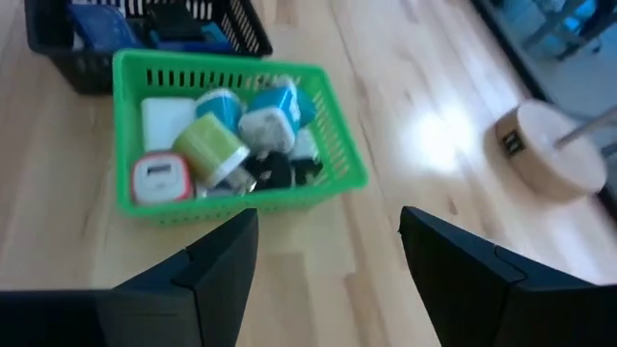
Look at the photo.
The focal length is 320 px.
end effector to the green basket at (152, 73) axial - 5.0 in
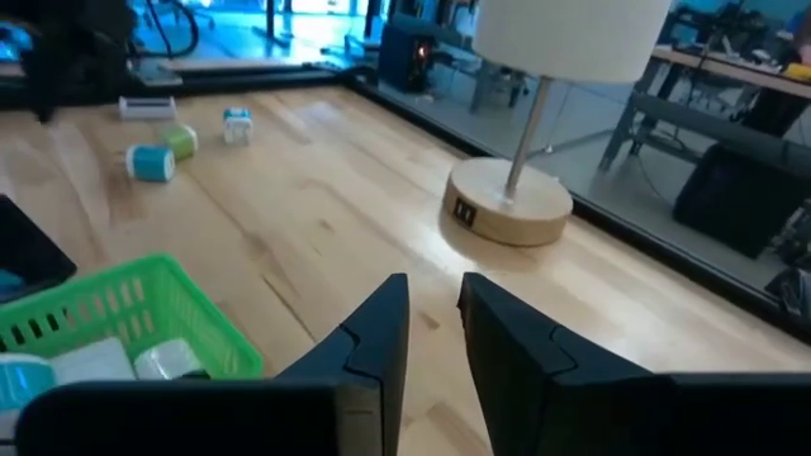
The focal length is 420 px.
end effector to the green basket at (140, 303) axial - 4.7 in
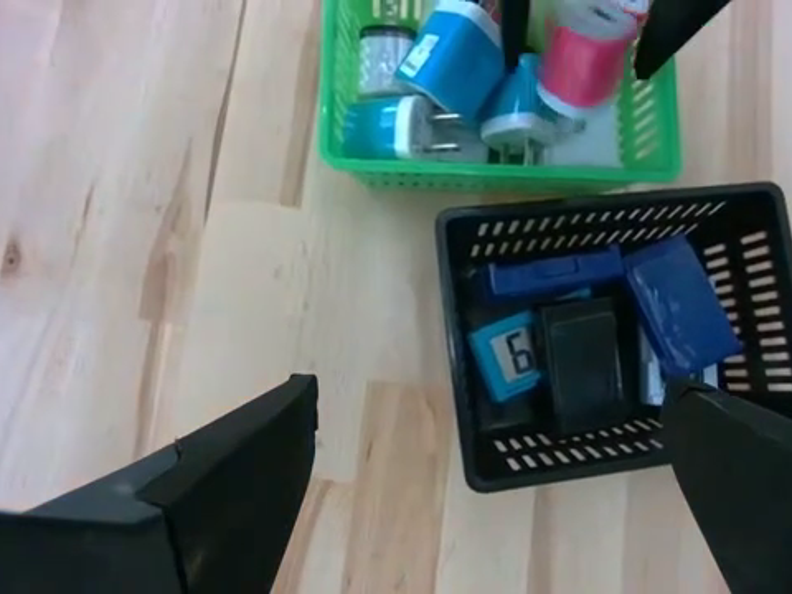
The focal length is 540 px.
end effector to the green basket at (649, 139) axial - 6.5 in
